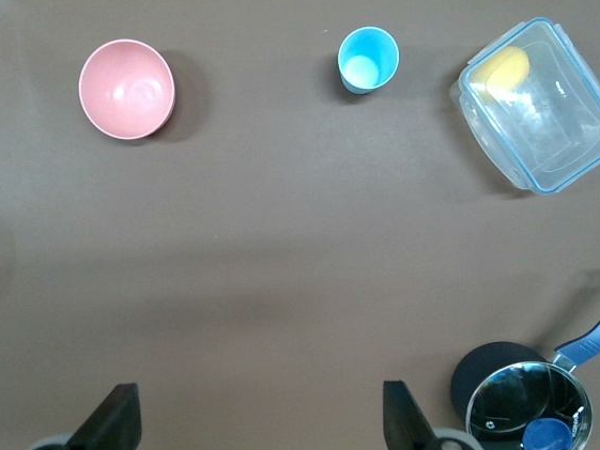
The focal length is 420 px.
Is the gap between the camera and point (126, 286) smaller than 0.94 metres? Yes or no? yes
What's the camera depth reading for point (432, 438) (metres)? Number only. 0.112
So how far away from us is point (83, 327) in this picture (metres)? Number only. 0.662
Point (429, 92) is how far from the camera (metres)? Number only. 0.609
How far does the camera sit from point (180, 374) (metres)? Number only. 0.665
